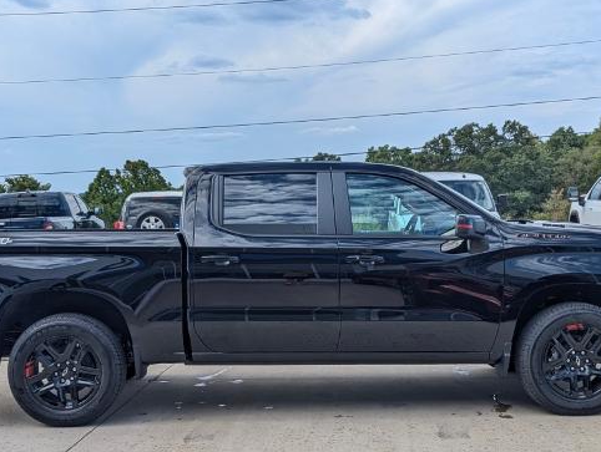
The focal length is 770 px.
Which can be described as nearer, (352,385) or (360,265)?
(360,265)

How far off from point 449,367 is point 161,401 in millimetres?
2858

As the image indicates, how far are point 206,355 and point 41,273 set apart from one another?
1.35 meters

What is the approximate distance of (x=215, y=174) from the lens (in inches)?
233

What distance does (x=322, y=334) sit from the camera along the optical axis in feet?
18.5

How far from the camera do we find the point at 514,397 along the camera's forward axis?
250 inches

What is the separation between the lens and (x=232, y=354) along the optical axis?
5721 mm

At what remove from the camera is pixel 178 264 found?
5628mm

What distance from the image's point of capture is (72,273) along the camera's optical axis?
562 cm

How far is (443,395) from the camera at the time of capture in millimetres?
6458

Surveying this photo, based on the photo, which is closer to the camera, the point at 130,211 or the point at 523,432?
the point at 523,432

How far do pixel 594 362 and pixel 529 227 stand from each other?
111cm

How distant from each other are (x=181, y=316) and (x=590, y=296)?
310 centimetres

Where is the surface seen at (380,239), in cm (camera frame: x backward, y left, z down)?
(-565, -59, 10)

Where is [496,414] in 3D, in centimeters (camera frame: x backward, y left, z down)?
(-583, -149, 143)

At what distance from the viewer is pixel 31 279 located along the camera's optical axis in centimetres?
563

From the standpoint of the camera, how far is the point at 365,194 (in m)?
5.83

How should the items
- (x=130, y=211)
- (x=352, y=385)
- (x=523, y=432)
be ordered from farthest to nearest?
(x=130, y=211) → (x=352, y=385) → (x=523, y=432)

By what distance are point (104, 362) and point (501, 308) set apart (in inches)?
116

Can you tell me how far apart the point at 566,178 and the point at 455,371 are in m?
37.7

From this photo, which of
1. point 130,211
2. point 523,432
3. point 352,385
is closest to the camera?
point 523,432

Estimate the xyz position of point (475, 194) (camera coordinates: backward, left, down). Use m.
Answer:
(-13.31, -3.01, -0.53)
